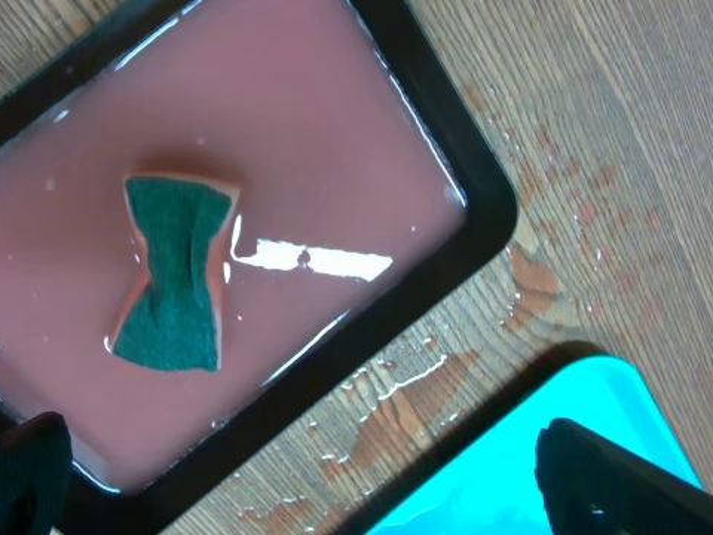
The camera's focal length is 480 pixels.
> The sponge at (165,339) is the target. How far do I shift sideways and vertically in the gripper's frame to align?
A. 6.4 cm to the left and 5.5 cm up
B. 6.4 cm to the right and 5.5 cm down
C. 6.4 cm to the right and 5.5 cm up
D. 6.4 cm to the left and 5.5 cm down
D.
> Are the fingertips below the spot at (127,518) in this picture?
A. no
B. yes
A.
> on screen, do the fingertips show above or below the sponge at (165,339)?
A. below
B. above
A.
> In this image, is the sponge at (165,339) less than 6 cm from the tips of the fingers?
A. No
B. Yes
A.
